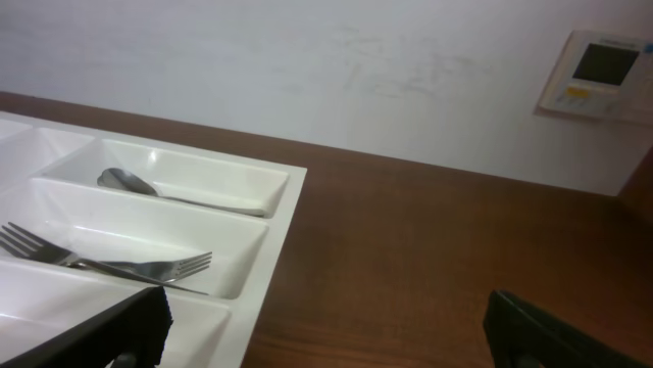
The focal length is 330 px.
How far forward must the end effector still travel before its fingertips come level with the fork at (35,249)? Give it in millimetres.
169 mm

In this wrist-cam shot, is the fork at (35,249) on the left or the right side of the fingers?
left

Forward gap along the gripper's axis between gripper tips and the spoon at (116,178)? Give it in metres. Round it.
0.29 m

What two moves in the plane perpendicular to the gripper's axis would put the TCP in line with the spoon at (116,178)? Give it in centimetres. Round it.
left: 25 cm, then down: 9 cm

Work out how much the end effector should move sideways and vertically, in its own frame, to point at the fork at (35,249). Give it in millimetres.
left: 260 mm, then down: 106 mm

